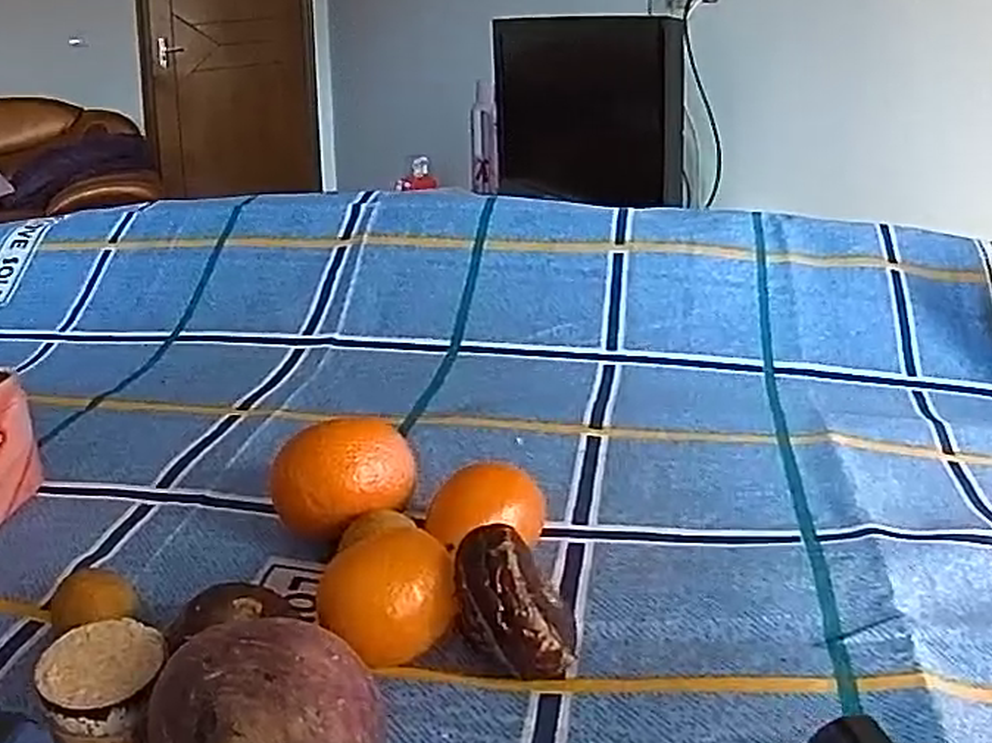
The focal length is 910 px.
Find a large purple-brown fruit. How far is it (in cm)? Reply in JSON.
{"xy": [265, 729], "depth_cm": 16.6}
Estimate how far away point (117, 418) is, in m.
0.398
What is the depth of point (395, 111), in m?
3.513
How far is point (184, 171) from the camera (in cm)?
430.7
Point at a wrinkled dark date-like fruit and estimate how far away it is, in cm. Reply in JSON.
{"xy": [512, 603], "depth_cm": 22.1}
